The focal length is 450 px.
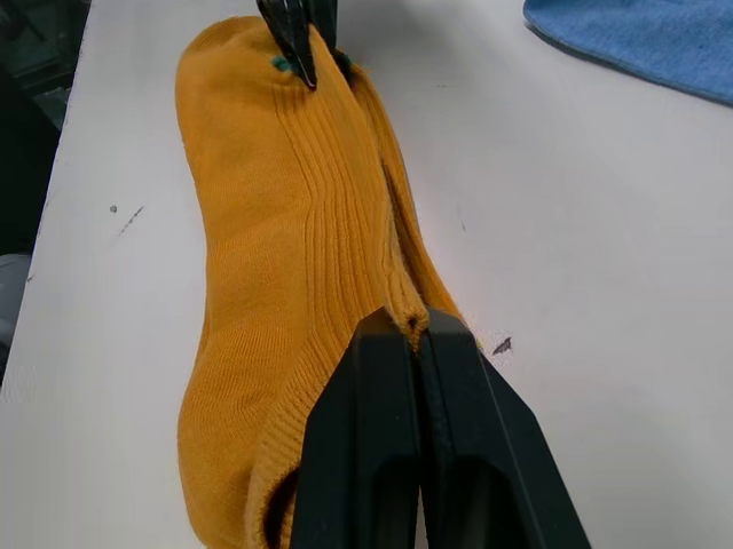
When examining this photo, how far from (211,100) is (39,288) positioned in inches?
4.00

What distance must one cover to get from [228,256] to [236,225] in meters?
0.013

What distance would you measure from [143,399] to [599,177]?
0.172m

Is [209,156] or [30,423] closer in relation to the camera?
[30,423]

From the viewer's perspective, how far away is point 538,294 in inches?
5.49

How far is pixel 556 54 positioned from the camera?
7.78 inches

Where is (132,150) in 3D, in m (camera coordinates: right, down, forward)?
(-0.110, -0.057, 0.209)

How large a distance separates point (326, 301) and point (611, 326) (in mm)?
83

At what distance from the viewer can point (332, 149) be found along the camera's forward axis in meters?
0.160

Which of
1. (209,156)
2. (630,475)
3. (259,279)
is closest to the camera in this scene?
(630,475)

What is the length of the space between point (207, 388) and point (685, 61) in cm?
21.2

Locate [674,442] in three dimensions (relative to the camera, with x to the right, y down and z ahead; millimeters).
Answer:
(78, 43, 112)

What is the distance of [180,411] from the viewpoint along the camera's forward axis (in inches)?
5.07

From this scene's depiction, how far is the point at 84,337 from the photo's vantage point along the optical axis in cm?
15.9

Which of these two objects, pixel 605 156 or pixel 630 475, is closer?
pixel 630 475

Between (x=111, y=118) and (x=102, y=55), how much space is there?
64mm

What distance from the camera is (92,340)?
0.517 feet

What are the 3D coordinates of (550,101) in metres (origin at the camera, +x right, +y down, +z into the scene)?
(0.076, -0.071, 0.183)

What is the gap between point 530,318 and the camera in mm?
136

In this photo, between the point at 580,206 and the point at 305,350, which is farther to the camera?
the point at 580,206

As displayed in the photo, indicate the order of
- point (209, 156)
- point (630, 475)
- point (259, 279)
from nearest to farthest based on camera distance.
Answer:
1. point (630, 475)
2. point (259, 279)
3. point (209, 156)

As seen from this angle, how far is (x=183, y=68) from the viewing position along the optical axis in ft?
0.665

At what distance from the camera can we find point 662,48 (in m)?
0.179
